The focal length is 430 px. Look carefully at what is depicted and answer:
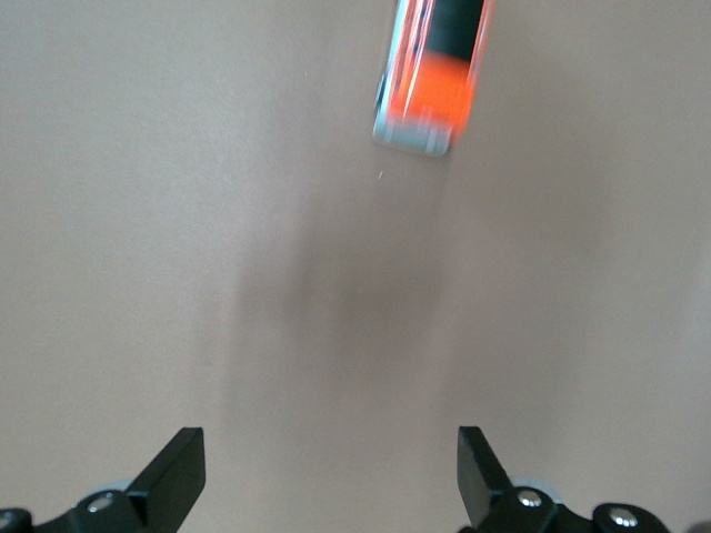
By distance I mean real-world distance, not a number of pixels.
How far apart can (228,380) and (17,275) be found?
139 mm

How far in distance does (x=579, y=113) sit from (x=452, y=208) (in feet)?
0.38

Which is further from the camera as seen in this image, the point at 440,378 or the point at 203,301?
the point at 440,378

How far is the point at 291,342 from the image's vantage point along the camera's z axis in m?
0.29

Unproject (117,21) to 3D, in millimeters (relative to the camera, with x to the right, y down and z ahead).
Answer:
(-138, -143, 244)

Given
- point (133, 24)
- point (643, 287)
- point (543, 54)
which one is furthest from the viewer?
point (643, 287)

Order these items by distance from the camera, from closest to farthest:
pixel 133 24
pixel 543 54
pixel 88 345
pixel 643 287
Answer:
pixel 133 24 → pixel 88 345 → pixel 543 54 → pixel 643 287

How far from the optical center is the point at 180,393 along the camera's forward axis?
11.09 inches

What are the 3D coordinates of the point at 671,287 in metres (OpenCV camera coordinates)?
(0.247, 0.012, 0.337)

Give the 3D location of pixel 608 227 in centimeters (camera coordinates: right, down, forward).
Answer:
(18.6, -3.3, 32.0)

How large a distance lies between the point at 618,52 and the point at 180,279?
337mm

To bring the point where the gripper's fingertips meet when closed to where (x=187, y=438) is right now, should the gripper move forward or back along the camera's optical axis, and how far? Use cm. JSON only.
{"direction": "back", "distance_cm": 2.6}

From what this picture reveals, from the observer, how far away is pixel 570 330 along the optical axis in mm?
327

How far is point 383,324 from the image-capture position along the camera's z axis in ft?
0.98

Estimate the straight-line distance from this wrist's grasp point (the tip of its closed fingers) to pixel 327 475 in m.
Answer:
0.17

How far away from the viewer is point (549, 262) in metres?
0.32

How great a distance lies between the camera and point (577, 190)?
31.0cm

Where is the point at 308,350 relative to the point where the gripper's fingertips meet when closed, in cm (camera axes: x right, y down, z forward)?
(-2.4, -0.9, 12.8)

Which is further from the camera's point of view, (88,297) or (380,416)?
(380,416)

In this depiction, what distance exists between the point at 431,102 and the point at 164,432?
26.3cm

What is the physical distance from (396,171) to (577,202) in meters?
0.14

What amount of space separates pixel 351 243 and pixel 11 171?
203mm

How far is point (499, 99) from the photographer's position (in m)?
0.29

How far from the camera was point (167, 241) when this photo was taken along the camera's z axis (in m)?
0.27

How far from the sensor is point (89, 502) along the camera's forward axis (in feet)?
0.34

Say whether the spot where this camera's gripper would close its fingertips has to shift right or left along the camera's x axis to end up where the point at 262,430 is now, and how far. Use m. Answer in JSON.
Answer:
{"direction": "left", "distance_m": 0.056}

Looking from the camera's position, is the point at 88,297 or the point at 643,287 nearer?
the point at 88,297
